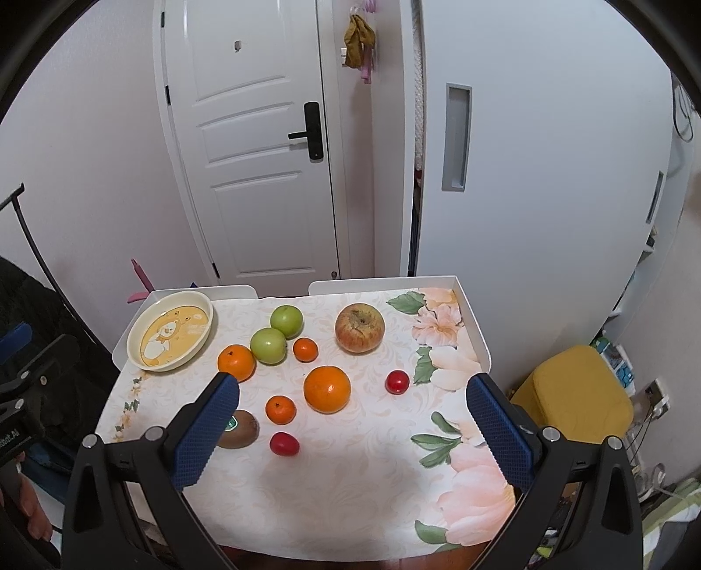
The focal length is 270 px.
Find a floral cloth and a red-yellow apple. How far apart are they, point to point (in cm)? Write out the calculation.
Floral cloth: pixel (350, 482), depth ≈ 25.0 cm
Red-yellow apple: pixel (360, 327), depth ≈ 35.7 cm
Offset in the image plane ≈ 16.7 cm
Depth offset = 35.7 - 25.0 = 10.7 cm
Straight-line distance = √(offset in the image plane² + depth offset²) = √(16.7² + 10.7²) = 19.8 cm
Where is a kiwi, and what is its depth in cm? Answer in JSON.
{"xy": [238, 432], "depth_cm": 26.8}
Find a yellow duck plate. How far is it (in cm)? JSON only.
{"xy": [171, 329], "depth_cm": 43.3}
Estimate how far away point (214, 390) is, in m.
0.087
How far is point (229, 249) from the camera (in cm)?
138.2
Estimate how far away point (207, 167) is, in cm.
105.9
